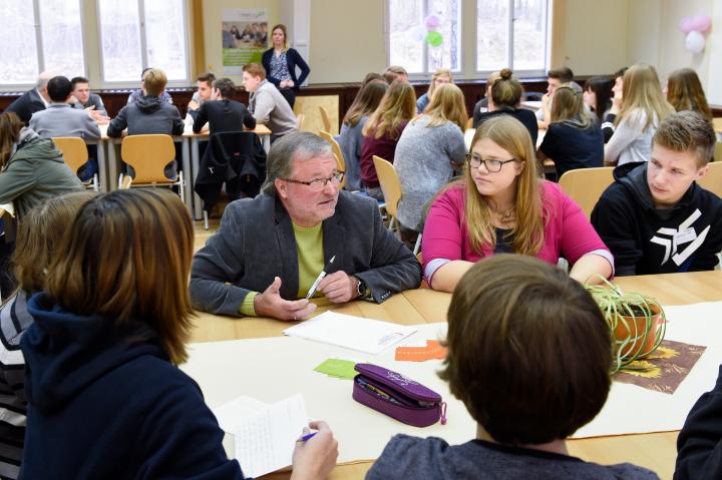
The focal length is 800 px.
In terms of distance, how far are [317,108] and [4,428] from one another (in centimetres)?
836

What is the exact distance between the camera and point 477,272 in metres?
1.08

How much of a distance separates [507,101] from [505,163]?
11.1 feet

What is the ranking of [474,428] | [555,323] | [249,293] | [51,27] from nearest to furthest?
[555,323] → [474,428] → [249,293] → [51,27]

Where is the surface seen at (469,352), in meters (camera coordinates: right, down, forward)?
(0.14, 0.14, 1.03)

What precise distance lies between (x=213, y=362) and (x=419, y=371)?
1.77ft

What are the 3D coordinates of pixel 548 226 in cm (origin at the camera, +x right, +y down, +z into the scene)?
(66, -5, 282)

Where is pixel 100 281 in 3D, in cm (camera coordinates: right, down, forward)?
(-43, 7, 131)

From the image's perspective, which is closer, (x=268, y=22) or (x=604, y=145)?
(x=604, y=145)

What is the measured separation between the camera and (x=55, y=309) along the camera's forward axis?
1342 mm

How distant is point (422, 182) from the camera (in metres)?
5.02

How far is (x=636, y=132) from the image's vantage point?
536 cm

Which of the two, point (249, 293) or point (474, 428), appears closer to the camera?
point (474, 428)

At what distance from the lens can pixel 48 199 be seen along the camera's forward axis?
80.4 inches

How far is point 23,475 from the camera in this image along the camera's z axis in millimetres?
1377

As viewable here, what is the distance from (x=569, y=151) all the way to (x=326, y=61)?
21.1ft

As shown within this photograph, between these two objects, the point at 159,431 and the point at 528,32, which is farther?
the point at 528,32

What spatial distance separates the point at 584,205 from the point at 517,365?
3191 millimetres

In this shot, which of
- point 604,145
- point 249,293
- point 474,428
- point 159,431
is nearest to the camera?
point 159,431

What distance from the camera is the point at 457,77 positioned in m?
11.7

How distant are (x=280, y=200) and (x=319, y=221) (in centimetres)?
15

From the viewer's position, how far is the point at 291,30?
422 inches

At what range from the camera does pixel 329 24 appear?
11141 mm
